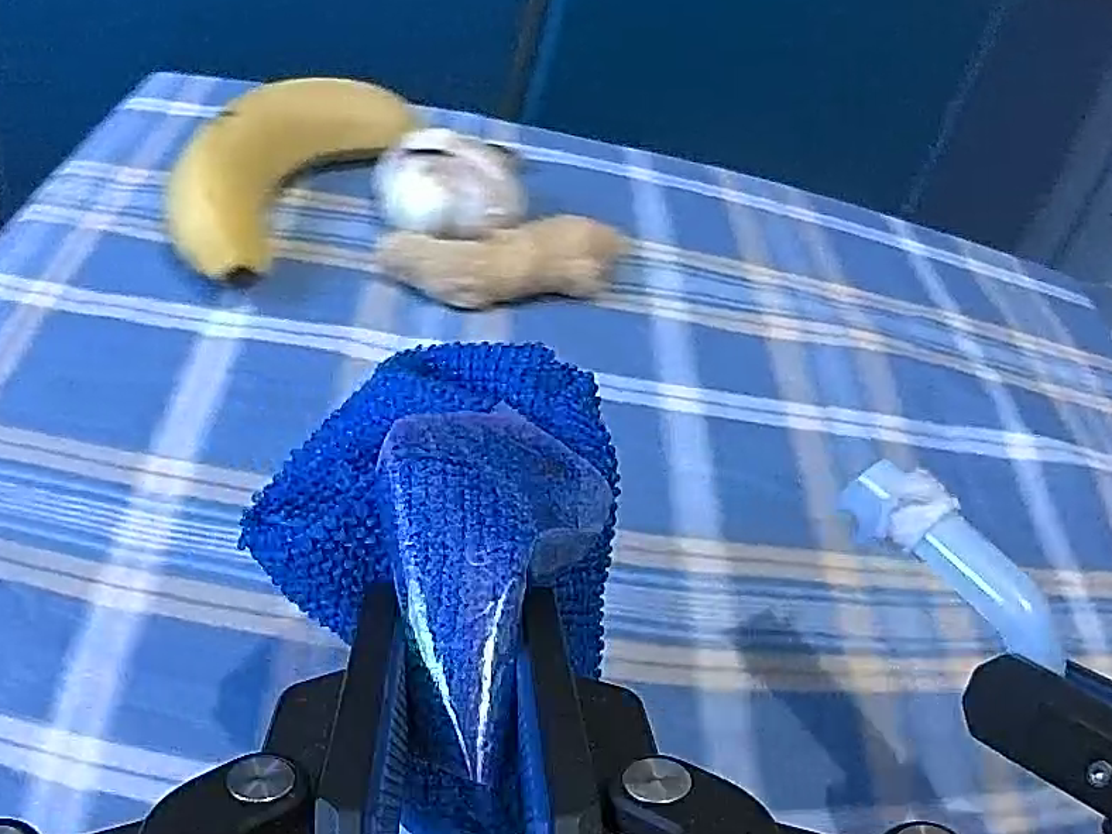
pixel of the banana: <261, 167>
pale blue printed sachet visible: False
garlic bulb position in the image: <452, 182>
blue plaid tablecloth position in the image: <62, 549>
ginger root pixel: <501, 258>
